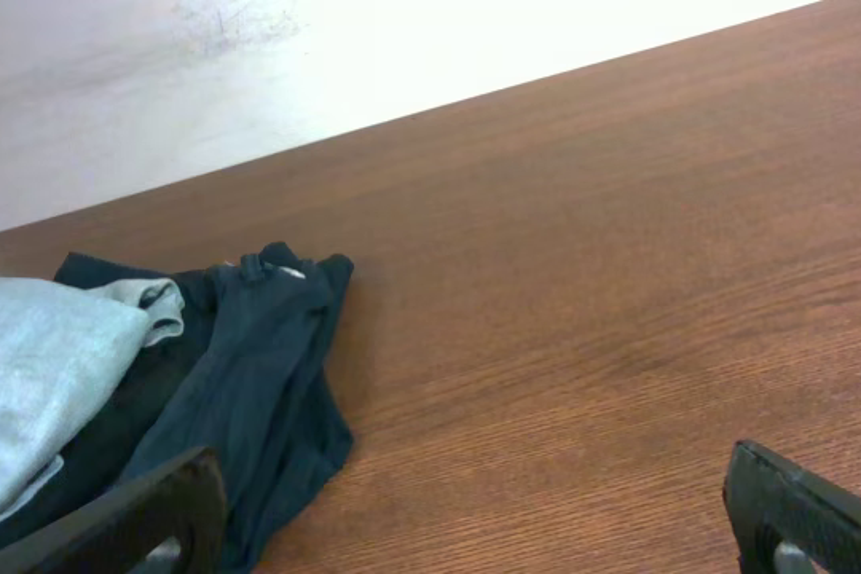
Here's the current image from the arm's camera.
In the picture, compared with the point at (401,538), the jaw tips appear higher.
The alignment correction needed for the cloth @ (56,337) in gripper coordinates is 21 cm left and 6 cm down.
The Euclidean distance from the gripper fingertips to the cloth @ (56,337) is 26 cm.
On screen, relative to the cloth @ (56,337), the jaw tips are lower.
